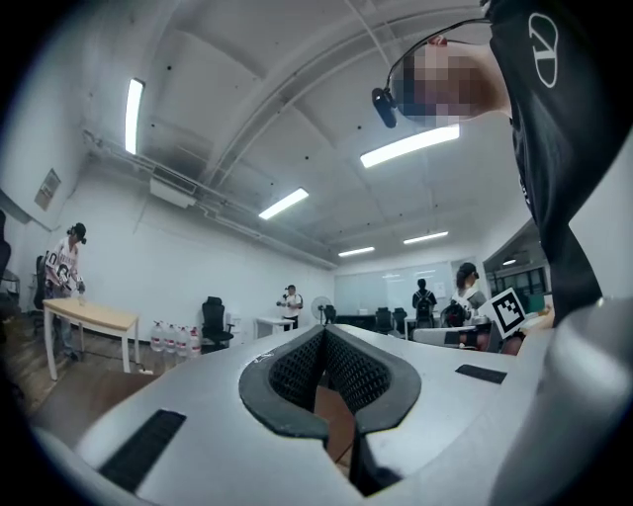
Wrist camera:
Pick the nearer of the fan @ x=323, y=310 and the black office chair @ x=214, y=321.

The black office chair.

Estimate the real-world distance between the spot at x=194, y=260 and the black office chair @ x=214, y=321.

Around 1.37 metres, point to point.

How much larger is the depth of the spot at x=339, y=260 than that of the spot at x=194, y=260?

That's about 4.02 metres.

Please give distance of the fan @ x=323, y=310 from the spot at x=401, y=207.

Around 4.15 metres, point to point.

